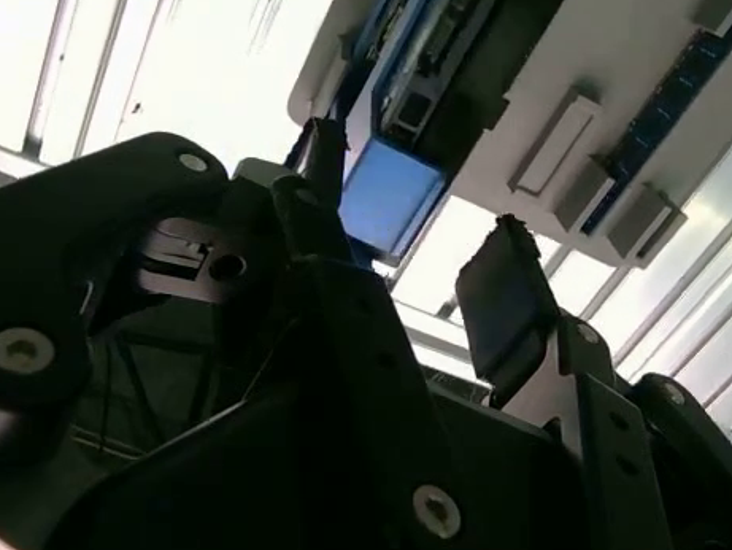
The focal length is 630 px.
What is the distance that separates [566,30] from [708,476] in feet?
0.759

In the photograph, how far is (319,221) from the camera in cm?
10.9

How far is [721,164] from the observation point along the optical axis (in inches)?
12.93

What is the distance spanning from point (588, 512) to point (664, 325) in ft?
1.146

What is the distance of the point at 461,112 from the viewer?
0.488ft

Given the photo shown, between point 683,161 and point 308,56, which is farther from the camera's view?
point 683,161

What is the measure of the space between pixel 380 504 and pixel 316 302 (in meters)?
0.031

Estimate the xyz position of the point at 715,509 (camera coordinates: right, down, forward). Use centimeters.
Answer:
(5.4, 3.6, 9.8)

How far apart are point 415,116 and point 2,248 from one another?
10.0 centimetres

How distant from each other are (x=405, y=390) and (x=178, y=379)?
1425mm

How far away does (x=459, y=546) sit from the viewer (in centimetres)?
6.2

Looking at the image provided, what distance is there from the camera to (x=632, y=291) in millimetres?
373

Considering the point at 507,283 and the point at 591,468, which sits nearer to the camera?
the point at 591,468

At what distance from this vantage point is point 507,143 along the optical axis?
30.8 cm

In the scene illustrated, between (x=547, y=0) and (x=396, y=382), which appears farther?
(x=547, y=0)

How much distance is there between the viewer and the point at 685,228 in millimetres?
350

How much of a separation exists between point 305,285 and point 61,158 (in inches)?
10.81

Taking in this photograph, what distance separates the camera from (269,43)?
0.943ft

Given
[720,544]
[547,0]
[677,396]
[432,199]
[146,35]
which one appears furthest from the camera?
[146,35]

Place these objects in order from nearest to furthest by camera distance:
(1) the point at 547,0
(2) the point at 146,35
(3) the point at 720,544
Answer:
(3) the point at 720,544, (1) the point at 547,0, (2) the point at 146,35

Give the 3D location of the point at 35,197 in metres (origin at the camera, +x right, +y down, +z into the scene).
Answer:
(-0.043, -0.010, 0.081)

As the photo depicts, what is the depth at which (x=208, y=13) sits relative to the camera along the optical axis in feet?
0.916

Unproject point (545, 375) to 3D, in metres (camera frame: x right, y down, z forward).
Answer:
(0.032, 0.018, 0.112)
